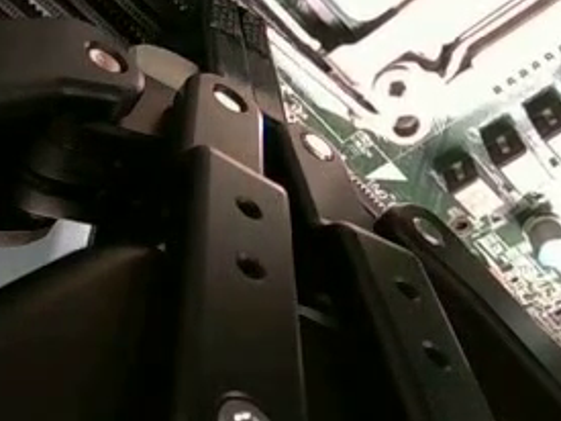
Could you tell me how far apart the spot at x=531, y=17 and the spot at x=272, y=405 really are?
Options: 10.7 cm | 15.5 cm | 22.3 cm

10.7 cm

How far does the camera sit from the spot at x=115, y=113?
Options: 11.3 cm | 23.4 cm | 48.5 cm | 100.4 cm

11.3 cm

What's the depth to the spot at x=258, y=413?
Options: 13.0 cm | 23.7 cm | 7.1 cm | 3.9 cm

7.1 cm

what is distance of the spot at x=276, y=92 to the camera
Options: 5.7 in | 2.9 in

5.7 in

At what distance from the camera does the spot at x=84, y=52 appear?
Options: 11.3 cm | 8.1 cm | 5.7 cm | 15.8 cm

11.3 cm

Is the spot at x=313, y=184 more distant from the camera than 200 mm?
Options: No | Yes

No

